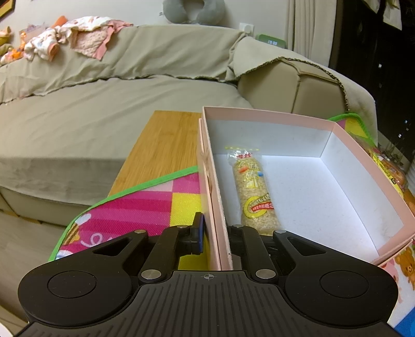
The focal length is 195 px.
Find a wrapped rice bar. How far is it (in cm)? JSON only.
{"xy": [253, 192], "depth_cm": 17.7}
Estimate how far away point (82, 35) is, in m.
0.643
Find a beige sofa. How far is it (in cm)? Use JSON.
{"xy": [104, 108], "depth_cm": 51.4}
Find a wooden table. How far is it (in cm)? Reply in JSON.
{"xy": [166, 145], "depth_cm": 28.1}
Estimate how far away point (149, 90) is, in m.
0.633
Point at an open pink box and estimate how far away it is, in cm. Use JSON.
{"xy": [363, 160], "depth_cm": 17.4}
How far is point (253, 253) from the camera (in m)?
0.073
